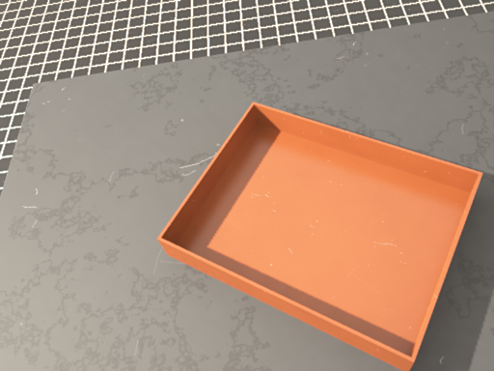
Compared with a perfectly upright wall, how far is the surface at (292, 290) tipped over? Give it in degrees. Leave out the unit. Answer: 90
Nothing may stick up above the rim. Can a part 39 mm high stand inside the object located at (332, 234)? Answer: No
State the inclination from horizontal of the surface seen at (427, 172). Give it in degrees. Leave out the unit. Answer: 90
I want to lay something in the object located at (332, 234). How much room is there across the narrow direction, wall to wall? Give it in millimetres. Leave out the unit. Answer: 111
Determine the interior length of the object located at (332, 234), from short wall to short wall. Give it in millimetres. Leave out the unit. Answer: 144
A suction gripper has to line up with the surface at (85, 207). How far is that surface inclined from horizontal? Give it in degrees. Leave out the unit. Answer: 0
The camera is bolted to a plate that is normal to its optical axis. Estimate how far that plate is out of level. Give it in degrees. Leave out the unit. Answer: 35
